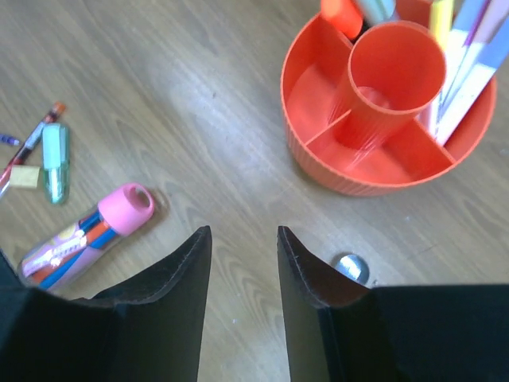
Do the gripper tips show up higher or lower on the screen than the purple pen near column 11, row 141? lower
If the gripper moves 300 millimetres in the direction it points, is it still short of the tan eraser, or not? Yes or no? no
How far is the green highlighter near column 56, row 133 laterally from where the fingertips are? left by 206 millimetres
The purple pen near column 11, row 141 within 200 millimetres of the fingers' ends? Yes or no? no
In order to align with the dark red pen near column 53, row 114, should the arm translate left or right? left
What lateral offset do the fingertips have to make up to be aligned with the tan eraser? left by 240 millimetres
